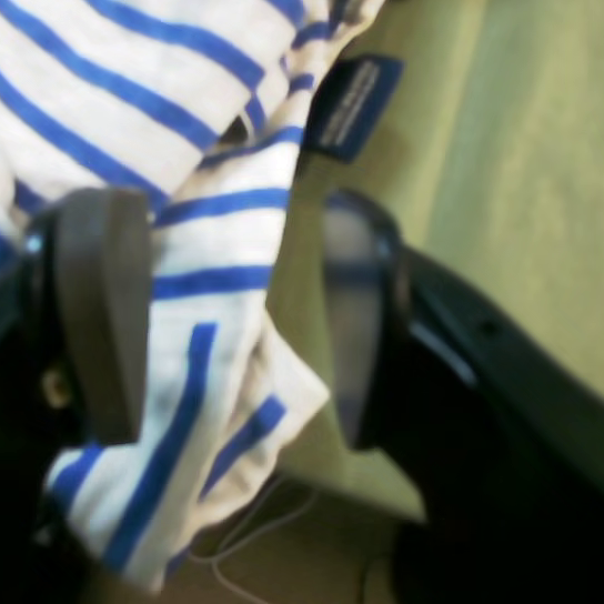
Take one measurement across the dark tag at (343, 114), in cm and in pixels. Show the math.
Physical size ≈ 3.3 cm
Edges: (324, 154), (374, 55)
Apparent size = √((374 − 324)² + (154 − 55)²) = 111 px
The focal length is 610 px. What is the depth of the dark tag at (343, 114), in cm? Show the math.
Depth = focal length × physical size / apparent size = 610 × 3.3 / 111 = 18.1 cm
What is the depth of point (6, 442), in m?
0.081
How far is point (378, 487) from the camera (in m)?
0.161
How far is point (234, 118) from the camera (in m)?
0.149
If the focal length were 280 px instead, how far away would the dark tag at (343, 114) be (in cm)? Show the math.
Depth = focal length × physical size / apparent size = 280 × 3.3 / 111 = 8.3 cm
